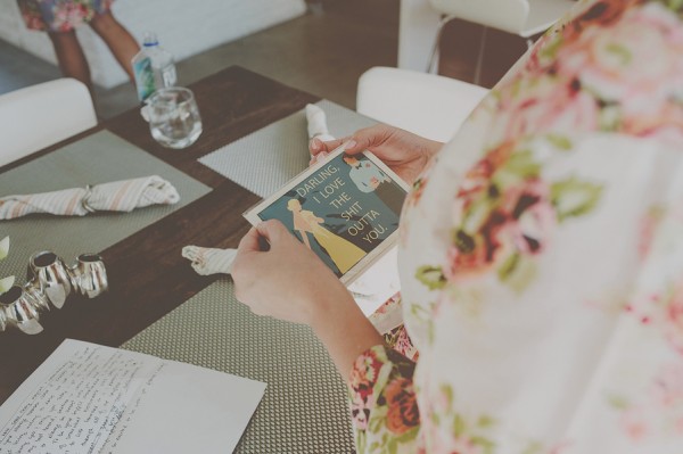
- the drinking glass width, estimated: 0.09 m
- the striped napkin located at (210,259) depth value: 1.24 m
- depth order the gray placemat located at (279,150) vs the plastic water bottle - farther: The plastic water bottle
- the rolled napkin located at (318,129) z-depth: 1.50 m
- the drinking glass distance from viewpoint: 1.51 m
